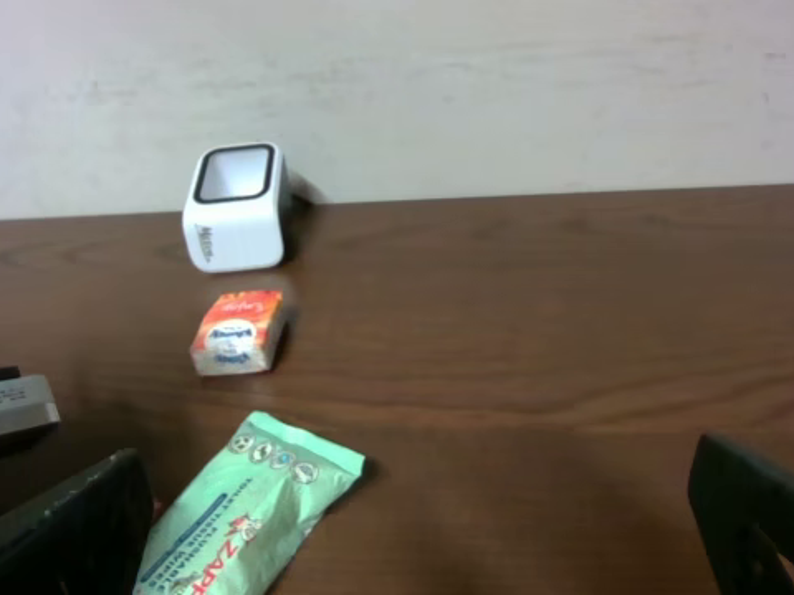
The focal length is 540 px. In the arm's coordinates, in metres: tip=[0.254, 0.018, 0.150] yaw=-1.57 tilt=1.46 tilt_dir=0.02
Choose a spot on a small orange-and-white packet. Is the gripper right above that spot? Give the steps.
Small orange-and-white packet: pixel (240, 329)
Where the gripper would land: below the image
Offset right in the image ≈ -0.128 m
Offset up in the image ≈ 0.230 m
Image right, in the arm's axes = (cos(yaw), sin(yaw)) = (cos(-1.57), sin(-1.57)) = (0.001, -1.000)
Image up, in the arm's axes = (-sin(yaw), cos(yaw)) = (1.000, 0.001)
Move = offset right × image right + offset up × image up = -0.128 × (0.001, -1.000) + 0.230 × (1.000, 0.001) = (0.230, 0.128) m
New position = tip + move = (0.254, 0.018) + (0.230, 0.128) = (0.484, 0.146) m
Length of the move = √(0.230² + 0.128²) = 0.263 m
Lined up (within 0.02 m)? 0.263 ≥ 0.02, so no
